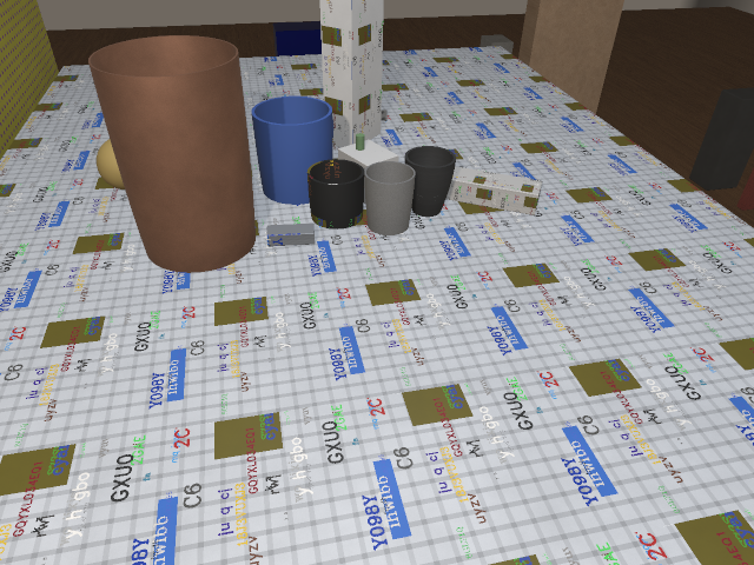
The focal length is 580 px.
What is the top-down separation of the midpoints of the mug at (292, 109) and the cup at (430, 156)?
Roughly 17.7 cm
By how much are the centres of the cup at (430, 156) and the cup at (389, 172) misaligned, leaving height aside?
Roughly 6.2 cm
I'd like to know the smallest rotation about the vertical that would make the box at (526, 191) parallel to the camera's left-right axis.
Roughly 20 deg
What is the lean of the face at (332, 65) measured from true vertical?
Roughly 0 deg
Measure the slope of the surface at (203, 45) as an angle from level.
Roughly 90 deg
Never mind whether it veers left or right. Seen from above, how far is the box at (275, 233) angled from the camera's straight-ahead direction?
Roughly 83 deg
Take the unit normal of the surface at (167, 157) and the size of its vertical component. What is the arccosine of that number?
Roughly 89 deg
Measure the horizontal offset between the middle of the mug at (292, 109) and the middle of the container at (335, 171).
Roughly 9.1 cm
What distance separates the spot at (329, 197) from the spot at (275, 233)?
Roughly 7.5 cm
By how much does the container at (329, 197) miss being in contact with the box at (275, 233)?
Roughly 1.7 cm
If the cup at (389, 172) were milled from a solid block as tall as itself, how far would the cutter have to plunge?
Roughly 6.6 cm
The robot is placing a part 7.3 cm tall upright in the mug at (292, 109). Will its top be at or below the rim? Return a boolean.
True
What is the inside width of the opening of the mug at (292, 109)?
Roughly 9.1 cm
